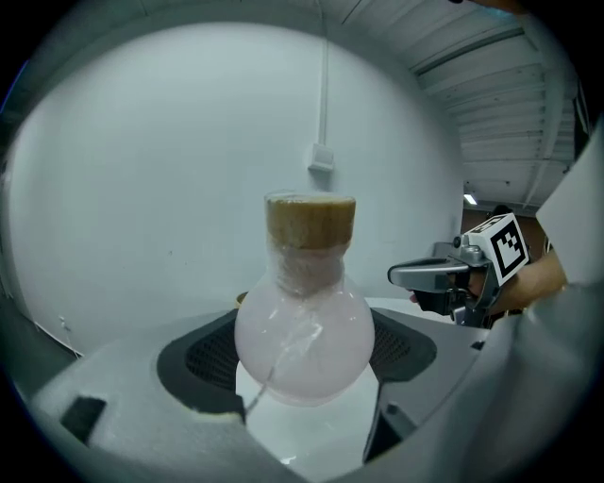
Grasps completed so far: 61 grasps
How far from the camera would you say the wall near (255, 141) is (millimetres)? Roughly is fine. Don't use digits.
Four hundred thirteen millimetres
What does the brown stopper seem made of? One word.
Cork
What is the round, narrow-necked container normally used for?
Holding liquids
Depth estimate for the single small bottle near (304, 325), please. Answer in millimetres. Roughly is fine. Don't use digits.
Fifty-three millimetres
depth from camera for the surface at (369, 255)
Answer in millimetres. Roughly is fine. Don't use digits.
Six hundred sixty-one millimetres
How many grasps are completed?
61 grasps are completed so far.
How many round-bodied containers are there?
There is one round-bodied container.
